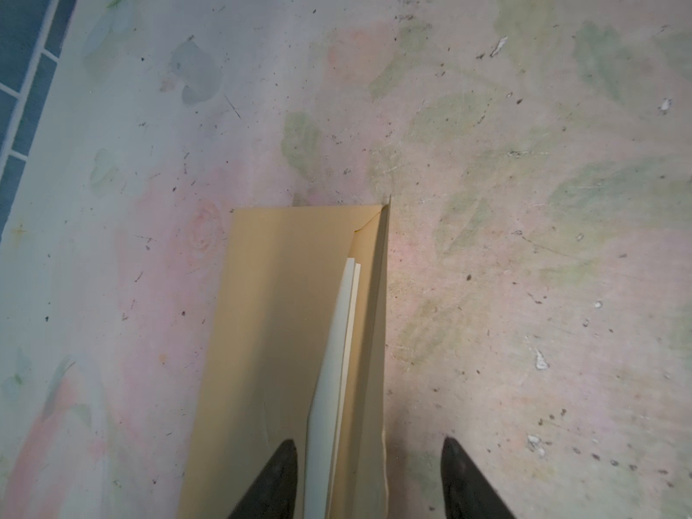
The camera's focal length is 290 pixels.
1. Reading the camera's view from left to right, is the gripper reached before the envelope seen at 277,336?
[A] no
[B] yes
A
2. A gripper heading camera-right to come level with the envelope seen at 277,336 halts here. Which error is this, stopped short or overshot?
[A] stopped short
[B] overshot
B
